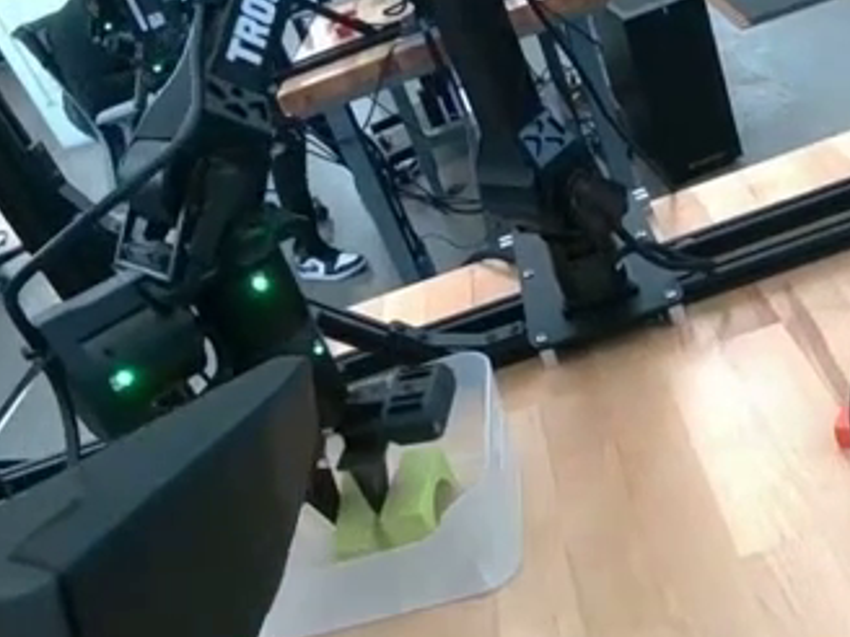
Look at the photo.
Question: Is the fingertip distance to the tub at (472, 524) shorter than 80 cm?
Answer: Yes.

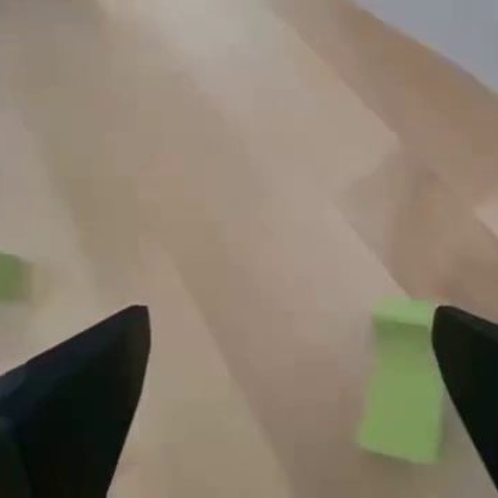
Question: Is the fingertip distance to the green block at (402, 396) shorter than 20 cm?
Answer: Yes.

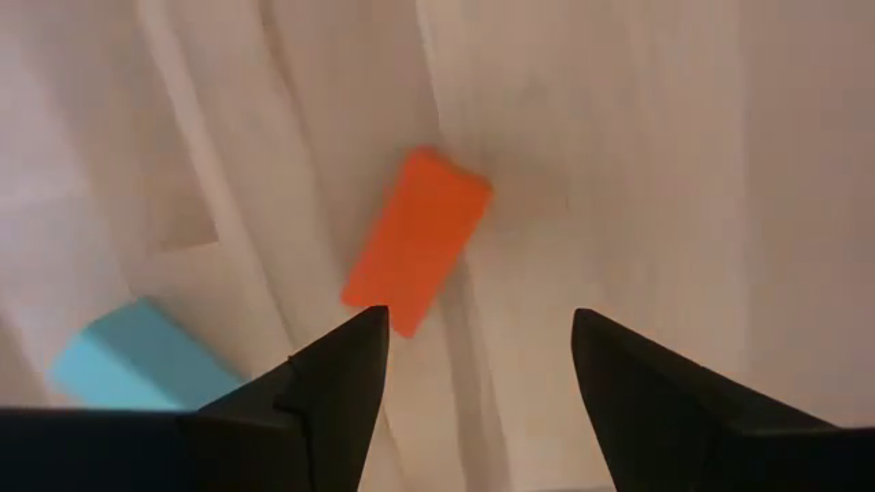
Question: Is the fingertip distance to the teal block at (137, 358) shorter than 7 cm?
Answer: No.

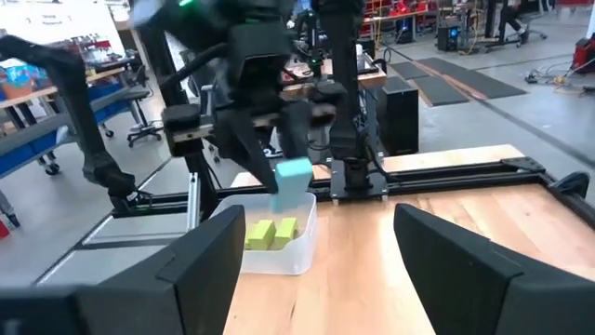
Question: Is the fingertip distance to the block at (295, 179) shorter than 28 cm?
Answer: Yes.

